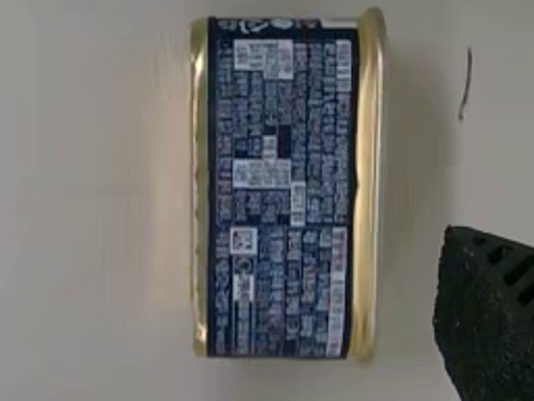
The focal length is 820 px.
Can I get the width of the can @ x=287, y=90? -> 4.9cm, roughly.
